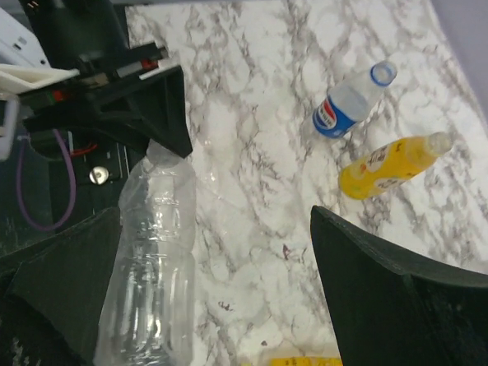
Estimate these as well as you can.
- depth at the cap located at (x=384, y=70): 403 mm
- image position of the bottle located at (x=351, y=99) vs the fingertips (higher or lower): higher
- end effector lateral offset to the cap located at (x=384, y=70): 206 mm to the right
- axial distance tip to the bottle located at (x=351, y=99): 282 mm
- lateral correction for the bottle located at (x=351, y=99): right
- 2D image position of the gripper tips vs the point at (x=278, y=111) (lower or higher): lower
